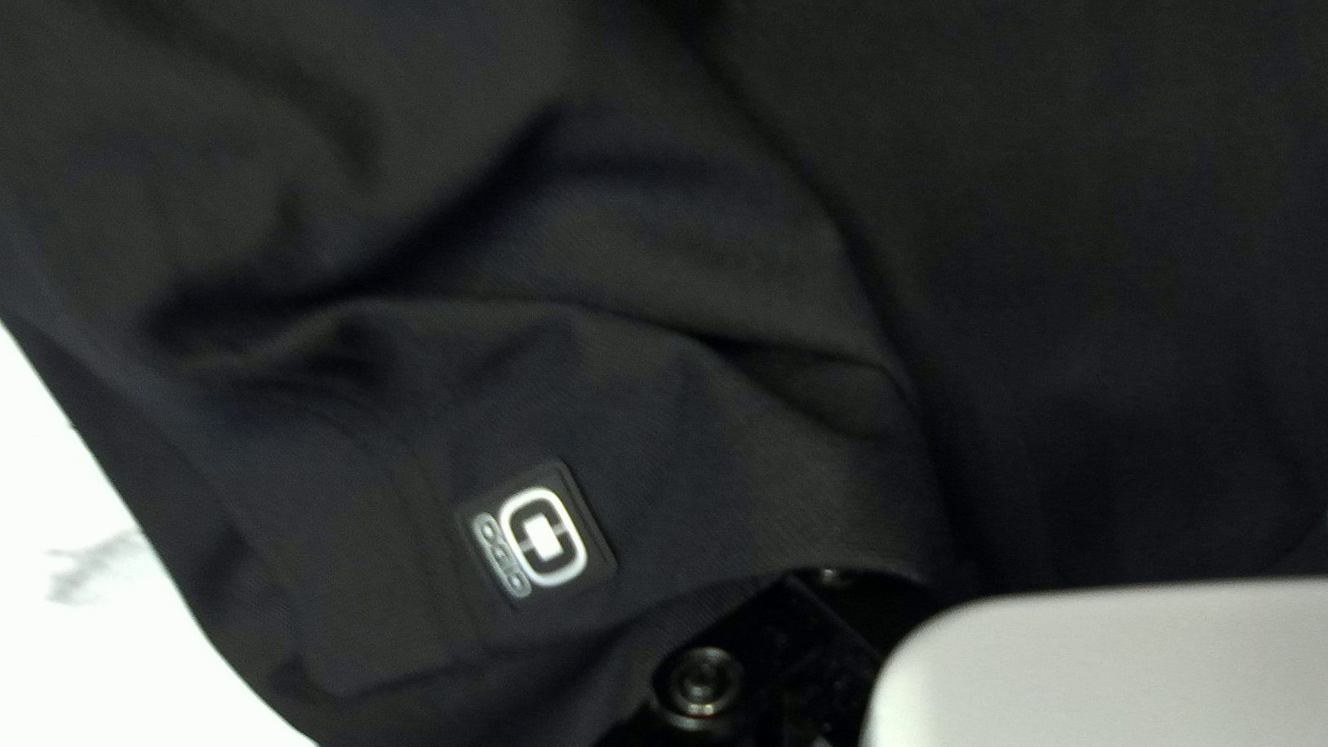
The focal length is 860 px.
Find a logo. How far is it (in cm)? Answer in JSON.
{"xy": [530, 529], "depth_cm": 14.7}
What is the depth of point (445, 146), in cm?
13.8
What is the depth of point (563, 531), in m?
0.146
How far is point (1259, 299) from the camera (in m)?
0.205
